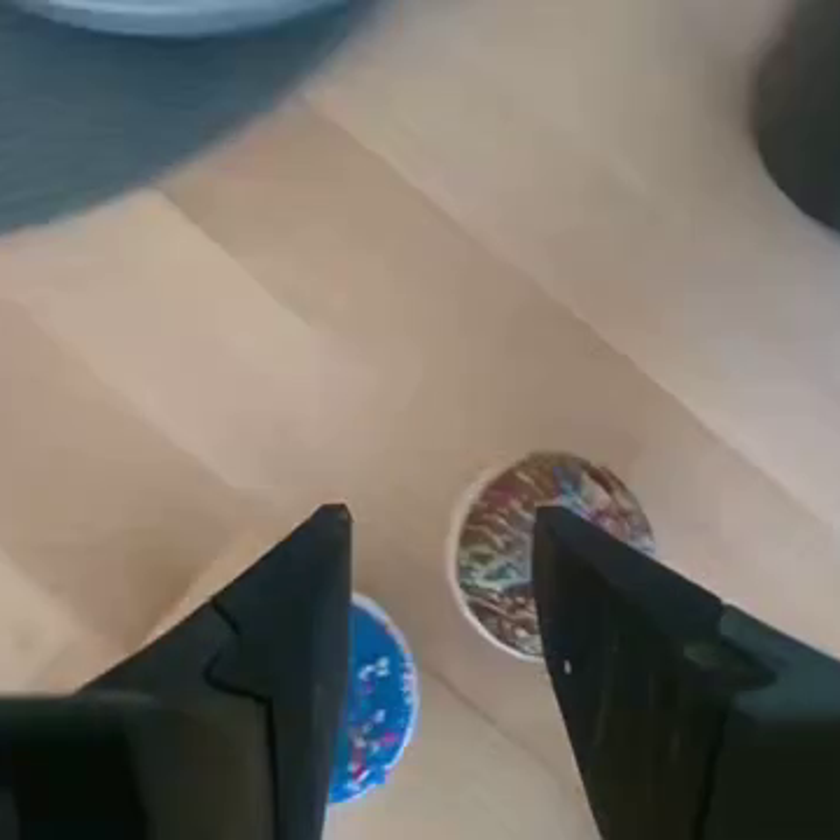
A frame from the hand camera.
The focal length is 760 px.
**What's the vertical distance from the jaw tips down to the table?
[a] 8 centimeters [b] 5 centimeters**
a

